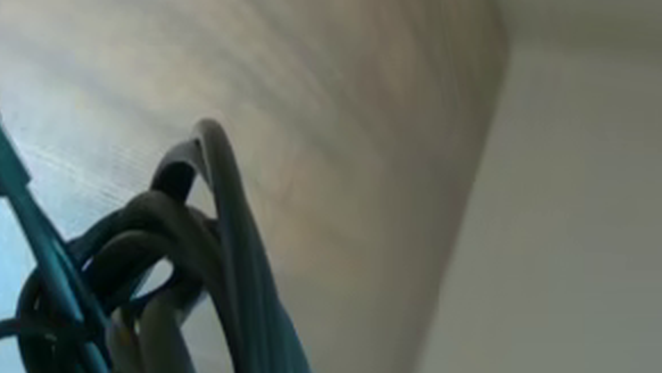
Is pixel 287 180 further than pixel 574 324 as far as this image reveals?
No

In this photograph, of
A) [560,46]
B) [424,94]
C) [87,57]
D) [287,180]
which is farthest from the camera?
[560,46]

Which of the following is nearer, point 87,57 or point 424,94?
point 87,57

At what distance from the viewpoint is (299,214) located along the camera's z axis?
1.939 feet

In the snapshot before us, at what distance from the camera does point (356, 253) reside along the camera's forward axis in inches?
27.88

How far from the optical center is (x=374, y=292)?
769 millimetres

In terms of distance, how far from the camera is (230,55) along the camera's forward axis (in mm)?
471

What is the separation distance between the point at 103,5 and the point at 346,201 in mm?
337

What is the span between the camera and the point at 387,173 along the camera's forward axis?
28.99 inches

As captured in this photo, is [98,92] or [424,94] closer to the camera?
[98,92]

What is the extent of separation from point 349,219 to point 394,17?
18.6cm

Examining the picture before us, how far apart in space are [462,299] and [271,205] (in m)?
0.497

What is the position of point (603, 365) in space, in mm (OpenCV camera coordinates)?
(328, 216, 893)

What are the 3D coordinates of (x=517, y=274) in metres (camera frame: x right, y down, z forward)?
(0.240, 0.114, 0.962)

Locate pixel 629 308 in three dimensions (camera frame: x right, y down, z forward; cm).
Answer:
(35.9, 14.8, 90.0)

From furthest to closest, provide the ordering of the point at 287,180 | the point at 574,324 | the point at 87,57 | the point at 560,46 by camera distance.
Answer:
1. the point at 560,46
2. the point at 574,324
3. the point at 287,180
4. the point at 87,57

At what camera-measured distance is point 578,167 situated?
97.0 cm

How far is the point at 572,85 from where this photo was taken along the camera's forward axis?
100.3 cm

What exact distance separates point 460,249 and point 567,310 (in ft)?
0.516

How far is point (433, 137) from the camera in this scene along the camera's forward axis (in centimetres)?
83.0

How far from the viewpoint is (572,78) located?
100.4cm

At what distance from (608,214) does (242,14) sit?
63.3 centimetres

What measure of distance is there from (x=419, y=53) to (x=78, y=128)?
1.461 ft
